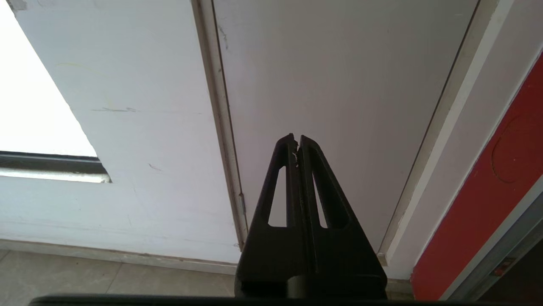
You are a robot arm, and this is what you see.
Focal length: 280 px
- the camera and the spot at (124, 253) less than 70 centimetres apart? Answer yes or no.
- No
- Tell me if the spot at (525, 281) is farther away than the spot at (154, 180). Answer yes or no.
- No
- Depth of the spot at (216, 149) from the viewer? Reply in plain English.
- Estimated at 77.7 centimetres.
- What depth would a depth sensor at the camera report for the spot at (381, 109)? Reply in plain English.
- Somewhere near 66.9 centimetres.
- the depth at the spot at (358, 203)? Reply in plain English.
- It's about 88.3 centimetres away.
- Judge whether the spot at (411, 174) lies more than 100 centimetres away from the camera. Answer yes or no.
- No
